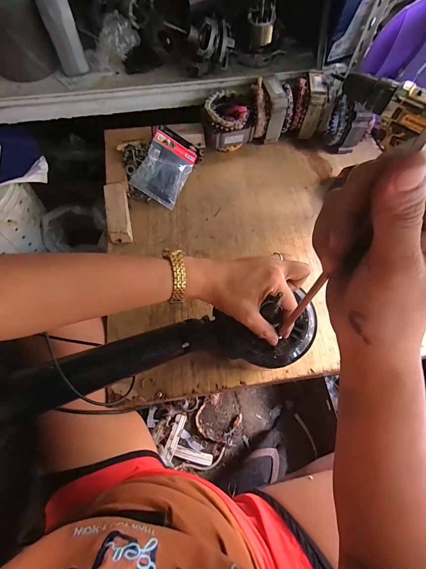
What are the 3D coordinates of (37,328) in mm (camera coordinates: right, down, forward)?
(-158, 39, 249)

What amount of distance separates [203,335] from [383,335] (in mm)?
234

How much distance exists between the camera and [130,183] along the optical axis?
58.2 centimetres

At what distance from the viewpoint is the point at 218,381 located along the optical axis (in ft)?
1.48

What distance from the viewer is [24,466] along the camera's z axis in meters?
0.41

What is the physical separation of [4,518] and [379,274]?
557mm

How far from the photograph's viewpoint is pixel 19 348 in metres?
0.41

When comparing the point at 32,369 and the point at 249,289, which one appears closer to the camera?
the point at 249,289

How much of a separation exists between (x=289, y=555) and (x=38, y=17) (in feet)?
3.32

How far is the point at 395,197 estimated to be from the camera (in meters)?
0.12

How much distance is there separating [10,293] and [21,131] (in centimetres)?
63.3

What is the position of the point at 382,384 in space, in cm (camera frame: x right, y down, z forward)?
(10.4, 6.1, 16.9)

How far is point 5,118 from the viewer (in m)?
0.61

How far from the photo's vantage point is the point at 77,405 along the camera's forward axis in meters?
0.40

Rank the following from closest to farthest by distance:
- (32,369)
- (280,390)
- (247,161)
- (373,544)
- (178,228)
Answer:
(373,544) < (32,369) < (178,228) < (247,161) < (280,390)

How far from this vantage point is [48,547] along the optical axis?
0.20 meters

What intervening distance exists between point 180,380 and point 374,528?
0.30 meters

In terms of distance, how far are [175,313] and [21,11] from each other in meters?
0.64

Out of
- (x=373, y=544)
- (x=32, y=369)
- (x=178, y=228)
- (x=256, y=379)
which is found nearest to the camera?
(x=373, y=544)

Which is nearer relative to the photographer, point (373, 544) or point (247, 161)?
point (373, 544)

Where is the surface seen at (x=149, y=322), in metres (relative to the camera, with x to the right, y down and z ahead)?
(-0.113, 0.068, 0.493)

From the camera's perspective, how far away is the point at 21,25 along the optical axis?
0.53 metres

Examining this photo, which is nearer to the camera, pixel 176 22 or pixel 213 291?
pixel 213 291
